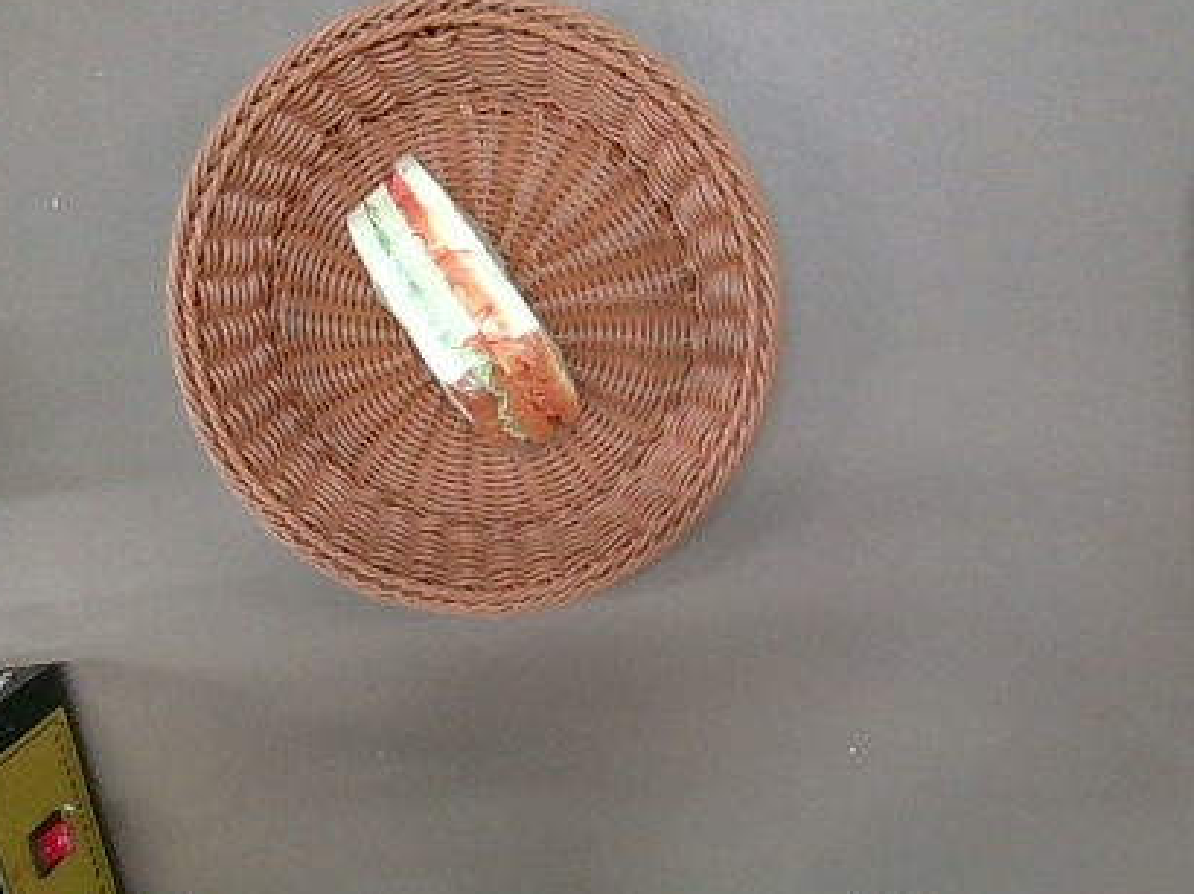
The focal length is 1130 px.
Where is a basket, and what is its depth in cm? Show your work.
Location: (610, 193)
Endpoints: (170, 302), (776, 302)
Apparent size = 776 - 170 = 606 px
Physical size ~ 29.0 cm
Distance from the camera = focal length * physical size / apparent size = 1130 * 29.0 / 606 = 54.1 cm
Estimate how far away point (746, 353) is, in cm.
55.0
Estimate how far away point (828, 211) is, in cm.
57.8
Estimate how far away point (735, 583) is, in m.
0.632
